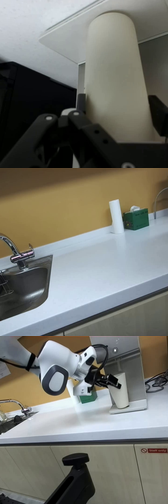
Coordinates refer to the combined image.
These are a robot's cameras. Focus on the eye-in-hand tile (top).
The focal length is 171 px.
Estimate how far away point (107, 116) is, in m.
0.141
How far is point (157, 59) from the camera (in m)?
0.235
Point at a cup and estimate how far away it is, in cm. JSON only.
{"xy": [115, 62], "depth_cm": 16.2}
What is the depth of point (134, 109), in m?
0.142
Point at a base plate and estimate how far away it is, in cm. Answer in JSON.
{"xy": [67, 39], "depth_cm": 25.7}
